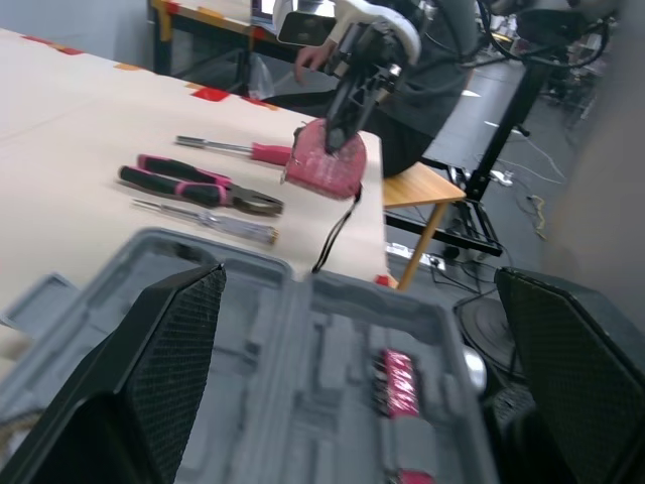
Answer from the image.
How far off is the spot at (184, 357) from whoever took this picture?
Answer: 7.4 centimeters
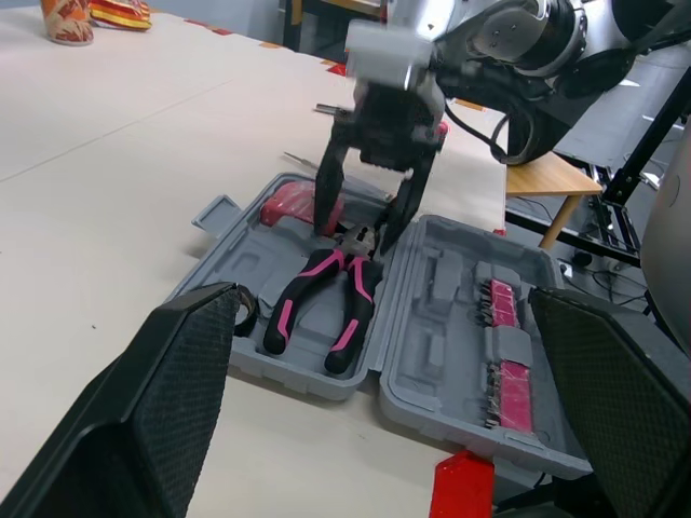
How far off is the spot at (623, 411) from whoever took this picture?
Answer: 6.8 centimeters
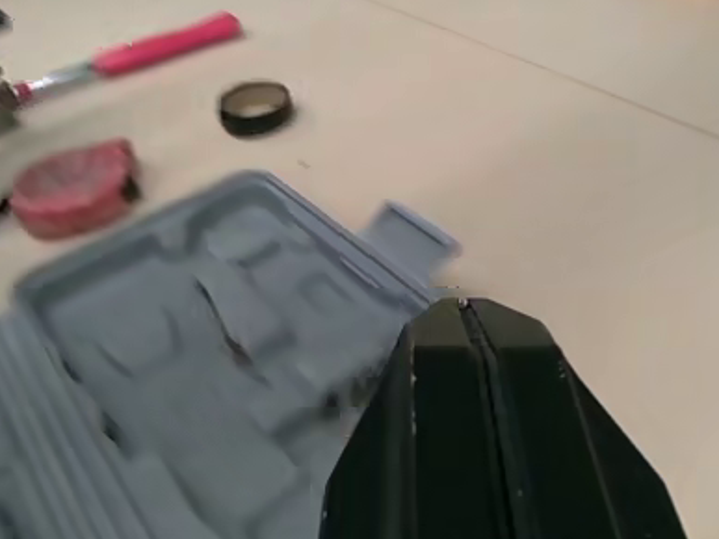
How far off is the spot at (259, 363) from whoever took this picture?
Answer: 24.2 centimeters
